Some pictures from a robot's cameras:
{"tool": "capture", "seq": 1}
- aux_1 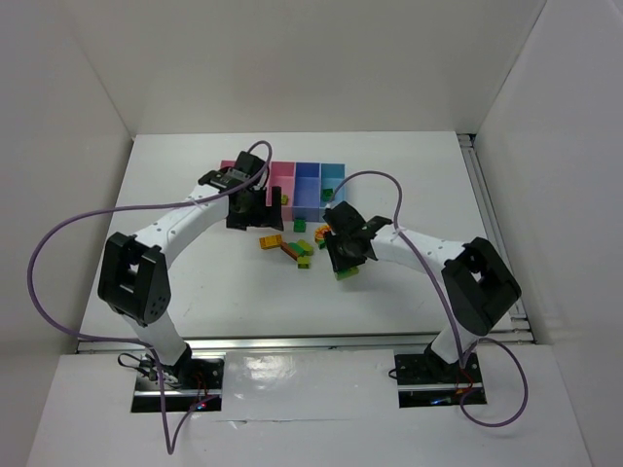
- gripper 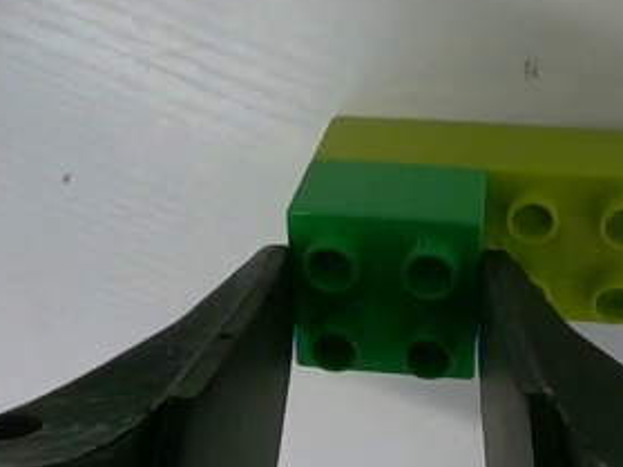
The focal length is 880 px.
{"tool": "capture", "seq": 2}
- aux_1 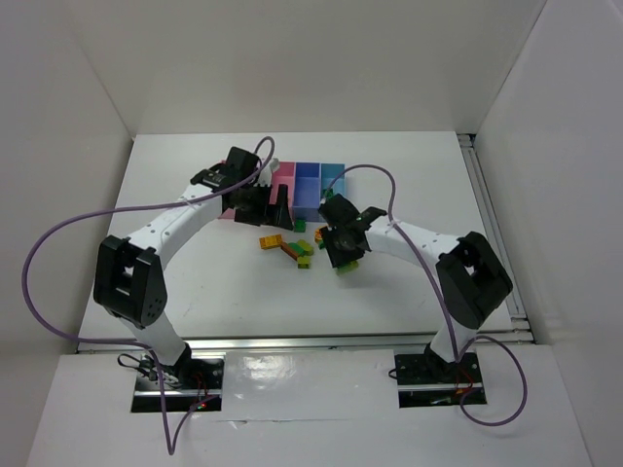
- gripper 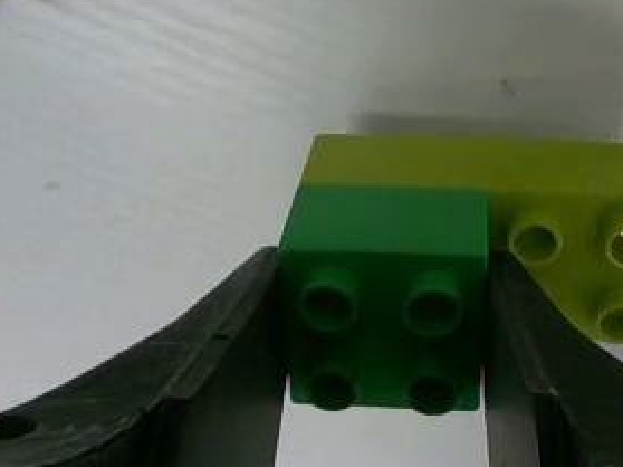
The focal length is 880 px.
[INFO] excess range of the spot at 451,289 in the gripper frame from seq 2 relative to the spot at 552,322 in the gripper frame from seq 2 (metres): 0.023
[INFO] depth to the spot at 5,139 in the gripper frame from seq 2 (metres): 0.193
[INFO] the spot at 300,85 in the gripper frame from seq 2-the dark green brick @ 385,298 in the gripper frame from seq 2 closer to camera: dark green brick @ 385,298 in the gripper frame from seq 2
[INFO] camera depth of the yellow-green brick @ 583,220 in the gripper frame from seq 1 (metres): 0.151
